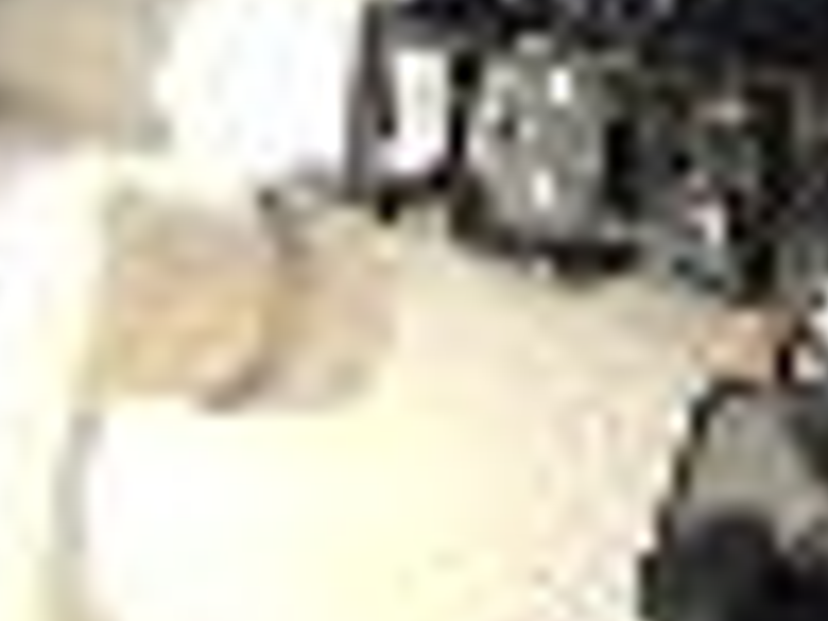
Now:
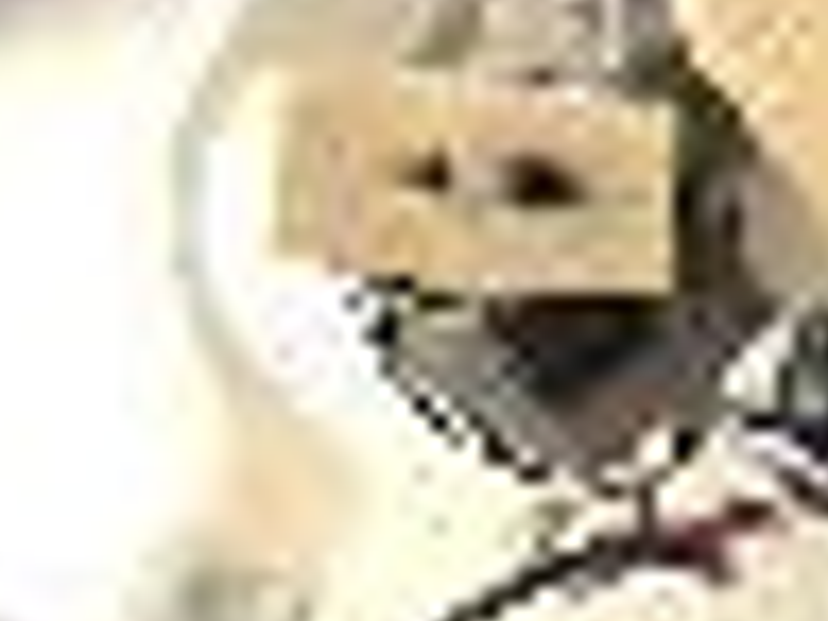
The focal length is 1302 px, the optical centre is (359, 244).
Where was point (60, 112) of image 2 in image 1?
out of view
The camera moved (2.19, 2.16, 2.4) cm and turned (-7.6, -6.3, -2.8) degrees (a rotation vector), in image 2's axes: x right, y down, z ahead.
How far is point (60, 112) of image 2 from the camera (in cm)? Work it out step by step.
Match in image 1: out of view, so can't triangulate
Depth by eye ≈ 253.9 cm
